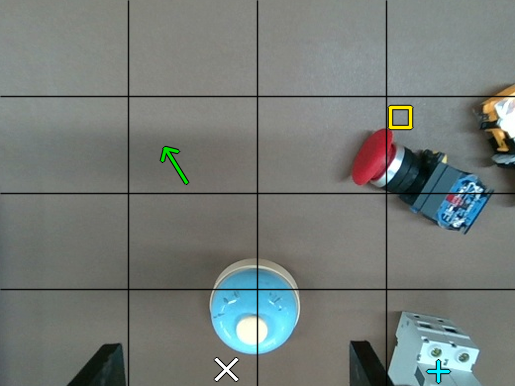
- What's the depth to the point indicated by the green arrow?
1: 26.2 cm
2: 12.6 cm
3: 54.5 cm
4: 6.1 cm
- 1: 26.2 cm
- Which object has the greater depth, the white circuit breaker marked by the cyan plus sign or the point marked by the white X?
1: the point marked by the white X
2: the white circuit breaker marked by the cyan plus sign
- 1: the point marked by the white X
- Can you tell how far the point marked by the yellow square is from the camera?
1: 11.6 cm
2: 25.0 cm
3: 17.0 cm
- 2: 25.0 cm
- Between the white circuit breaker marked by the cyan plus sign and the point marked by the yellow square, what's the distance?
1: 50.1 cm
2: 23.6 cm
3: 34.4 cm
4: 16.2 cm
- 4: 16.2 cm
